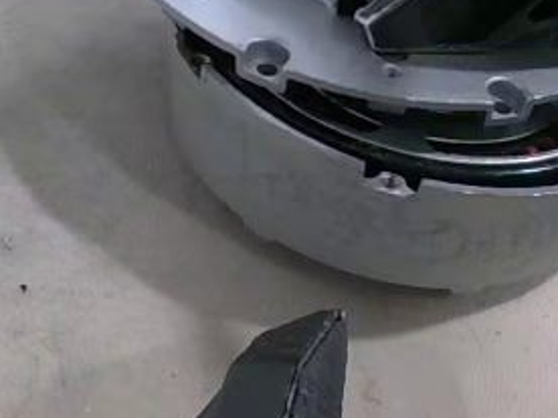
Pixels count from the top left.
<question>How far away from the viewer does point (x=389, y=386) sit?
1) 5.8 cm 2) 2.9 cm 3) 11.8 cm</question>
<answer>3</answer>
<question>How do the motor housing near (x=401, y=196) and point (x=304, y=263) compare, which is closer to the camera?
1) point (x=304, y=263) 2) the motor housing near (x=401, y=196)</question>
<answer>2</answer>
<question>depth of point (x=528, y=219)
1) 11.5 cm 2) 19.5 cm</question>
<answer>1</answer>
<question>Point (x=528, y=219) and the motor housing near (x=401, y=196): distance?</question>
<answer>2.0 cm</answer>
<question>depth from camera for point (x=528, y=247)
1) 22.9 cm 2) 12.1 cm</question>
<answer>2</answer>
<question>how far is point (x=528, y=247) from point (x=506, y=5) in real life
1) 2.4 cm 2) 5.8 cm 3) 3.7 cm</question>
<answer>3</answer>
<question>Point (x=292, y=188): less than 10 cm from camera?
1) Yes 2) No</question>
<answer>2</answer>
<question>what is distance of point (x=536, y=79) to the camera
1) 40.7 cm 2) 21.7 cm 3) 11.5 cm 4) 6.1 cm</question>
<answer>3</answer>
